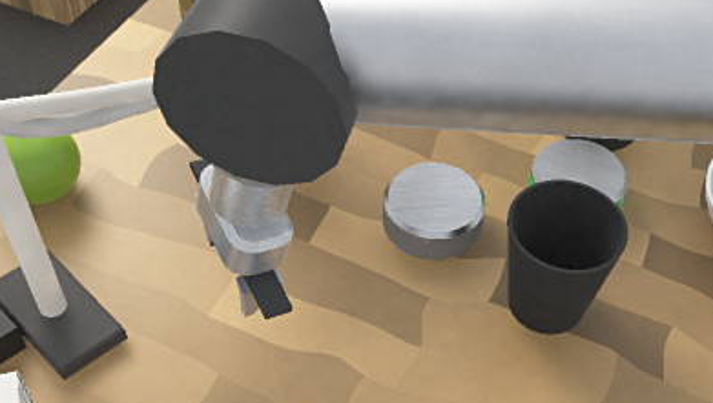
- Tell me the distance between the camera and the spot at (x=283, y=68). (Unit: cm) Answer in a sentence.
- It's 41.7 cm away.
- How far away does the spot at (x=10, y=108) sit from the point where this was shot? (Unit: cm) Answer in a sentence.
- It's 58.4 cm away.
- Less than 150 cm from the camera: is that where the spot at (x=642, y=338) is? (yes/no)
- yes
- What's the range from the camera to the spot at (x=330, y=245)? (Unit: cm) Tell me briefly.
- About 77.9 cm.
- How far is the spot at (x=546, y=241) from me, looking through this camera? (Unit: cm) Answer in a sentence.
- I'd estimate 73.5 cm.
